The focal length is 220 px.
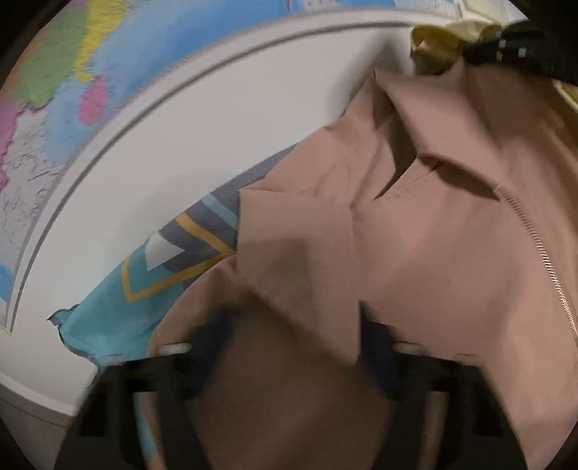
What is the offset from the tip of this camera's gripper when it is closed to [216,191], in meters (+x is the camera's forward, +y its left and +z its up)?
(0.050, 0.063, 0.084)

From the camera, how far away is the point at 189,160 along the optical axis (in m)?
0.163

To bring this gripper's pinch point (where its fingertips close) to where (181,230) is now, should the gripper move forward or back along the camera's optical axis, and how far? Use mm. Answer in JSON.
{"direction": "forward", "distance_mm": 52}

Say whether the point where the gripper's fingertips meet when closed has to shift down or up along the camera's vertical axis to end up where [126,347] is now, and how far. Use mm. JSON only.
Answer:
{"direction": "down", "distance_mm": 74}

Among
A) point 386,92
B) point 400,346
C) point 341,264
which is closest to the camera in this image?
point 400,346

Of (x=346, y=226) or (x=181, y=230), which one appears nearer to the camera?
(x=346, y=226)

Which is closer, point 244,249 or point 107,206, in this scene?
point 244,249

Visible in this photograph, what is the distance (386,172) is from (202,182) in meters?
0.151

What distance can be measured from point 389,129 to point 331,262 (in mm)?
124

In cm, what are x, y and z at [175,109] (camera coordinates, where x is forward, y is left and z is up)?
(12.9, 8.8, 10.6)

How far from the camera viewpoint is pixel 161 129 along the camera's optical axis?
0.442ft

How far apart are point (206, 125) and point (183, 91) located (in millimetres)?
36

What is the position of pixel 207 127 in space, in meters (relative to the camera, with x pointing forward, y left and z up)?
(0.150, 0.066, 0.097)

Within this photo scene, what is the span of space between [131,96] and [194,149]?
0.075m

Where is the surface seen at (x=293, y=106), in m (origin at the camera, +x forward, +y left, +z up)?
(0.162, -0.003, 0.120)

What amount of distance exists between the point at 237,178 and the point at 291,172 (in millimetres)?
52

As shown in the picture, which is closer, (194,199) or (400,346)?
(400,346)

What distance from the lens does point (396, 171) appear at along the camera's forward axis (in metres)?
0.140

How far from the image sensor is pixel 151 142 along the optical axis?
13.9 centimetres

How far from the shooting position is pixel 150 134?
0.437 feet

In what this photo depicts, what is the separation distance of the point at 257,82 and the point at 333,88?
69 millimetres

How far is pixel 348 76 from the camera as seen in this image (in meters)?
0.151

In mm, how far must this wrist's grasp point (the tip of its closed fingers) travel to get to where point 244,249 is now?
44

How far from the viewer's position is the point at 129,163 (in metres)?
0.140

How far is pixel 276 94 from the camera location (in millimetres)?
149

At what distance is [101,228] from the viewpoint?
0.164m

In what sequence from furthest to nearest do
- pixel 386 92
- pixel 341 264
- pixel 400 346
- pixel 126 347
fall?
pixel 126 347, pixel 386 92, pixel 341 264, pixel 400 346
